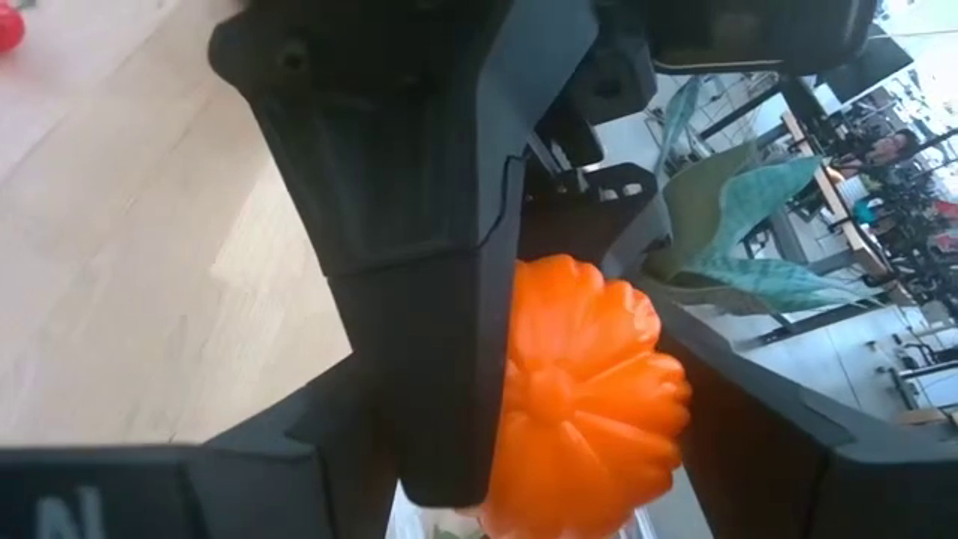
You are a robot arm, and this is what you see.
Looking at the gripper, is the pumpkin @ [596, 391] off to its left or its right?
right
